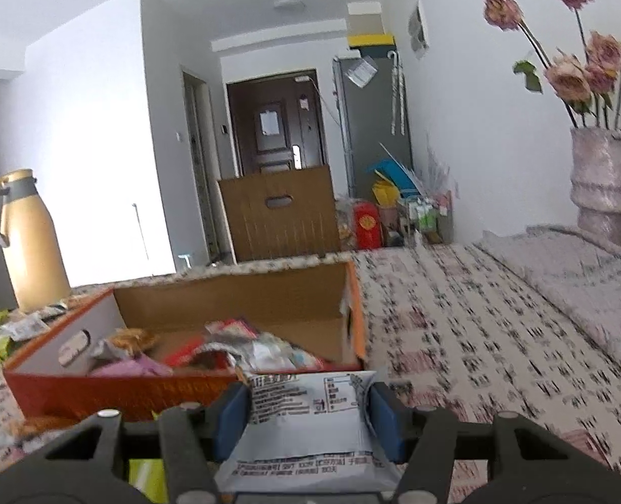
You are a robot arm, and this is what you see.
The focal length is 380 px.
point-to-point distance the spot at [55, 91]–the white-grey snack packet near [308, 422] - 3.62 m
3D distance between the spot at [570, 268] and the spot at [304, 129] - 4.51 m
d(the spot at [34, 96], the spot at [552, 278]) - 3.85 m
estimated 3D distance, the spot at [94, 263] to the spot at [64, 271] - 2.55 m
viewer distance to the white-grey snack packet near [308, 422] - 0.11 m
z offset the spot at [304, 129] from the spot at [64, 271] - 3.96 m
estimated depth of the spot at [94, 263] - 2.90 m
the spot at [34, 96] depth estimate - 2.54 m
